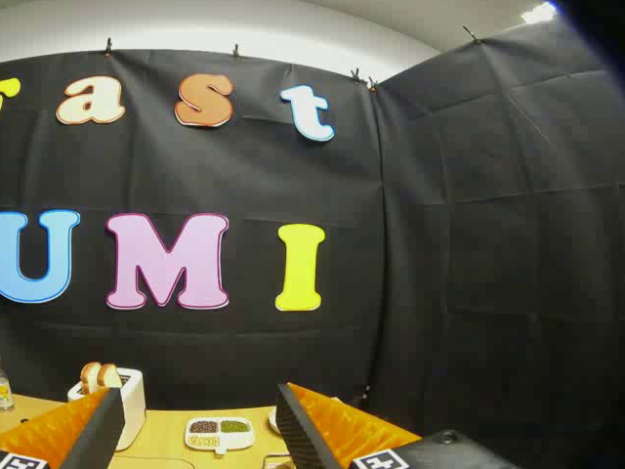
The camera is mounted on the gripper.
Is the point at (x=72, y=175) farther from the camera than the point at (x=418, y=335), or is it the other way around? Answer in a sentence. The farther one is the point at (x=418, y=335).
What's the camera depth reading for the white toaster at pixel (x=134, y=405) in inches? Round it. Tell me briefly. Maybe 20 inches.
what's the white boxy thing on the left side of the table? It's a toaster with slices of bread sticking out of the top.
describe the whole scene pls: Two orange and black gripper fingers with black-and-white markers come in at the bottom, over a light wood table holding a toaster with bread and a white divided dish with dark and green contents. Behind it hangs a creased black cloth, clipped along its top edge, with colorful letters reading "ast" and "UMI" plus a partly cut-off letter and an "r"-like shape at the left. A pale wall or ceiling and a bright light show above the cloth.
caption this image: A wrist or gripper camera view of a light wood table with a few food-related items on it, in front of a black cloth backdrop with big colorful letters.
